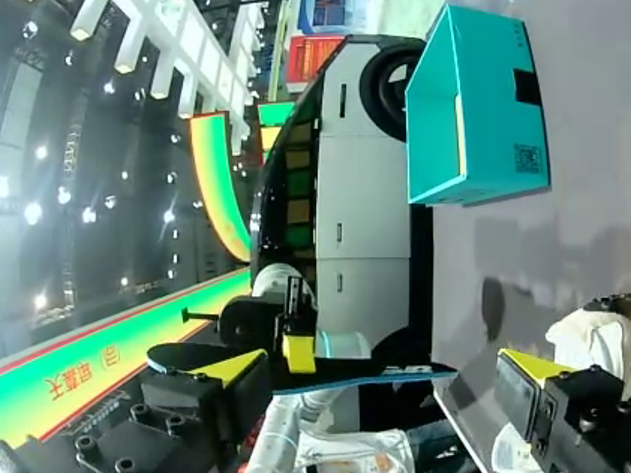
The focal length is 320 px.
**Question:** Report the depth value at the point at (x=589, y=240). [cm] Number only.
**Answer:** 27.5

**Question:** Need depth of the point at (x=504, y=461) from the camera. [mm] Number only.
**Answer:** 201

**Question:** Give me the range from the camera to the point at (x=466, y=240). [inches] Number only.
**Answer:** 27.5

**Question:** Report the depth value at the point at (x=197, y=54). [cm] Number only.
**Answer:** 647.0

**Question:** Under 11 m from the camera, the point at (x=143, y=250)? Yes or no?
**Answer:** yes

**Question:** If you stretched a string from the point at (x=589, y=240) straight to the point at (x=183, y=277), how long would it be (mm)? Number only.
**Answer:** 7751

